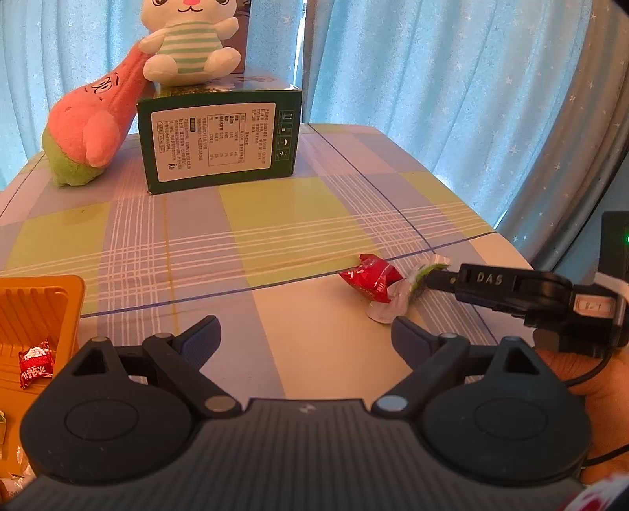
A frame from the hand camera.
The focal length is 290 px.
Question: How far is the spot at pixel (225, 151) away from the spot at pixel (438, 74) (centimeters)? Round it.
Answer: About 59 cm.

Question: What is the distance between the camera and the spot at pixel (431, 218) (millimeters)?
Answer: About 392 mm.

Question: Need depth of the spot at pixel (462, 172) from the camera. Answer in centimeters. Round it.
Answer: About 81 cm.

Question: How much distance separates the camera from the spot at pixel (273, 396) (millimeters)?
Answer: About 196 mm.

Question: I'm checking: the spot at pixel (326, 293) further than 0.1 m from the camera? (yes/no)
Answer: Yes.

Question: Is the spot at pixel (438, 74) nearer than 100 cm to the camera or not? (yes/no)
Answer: Yes.

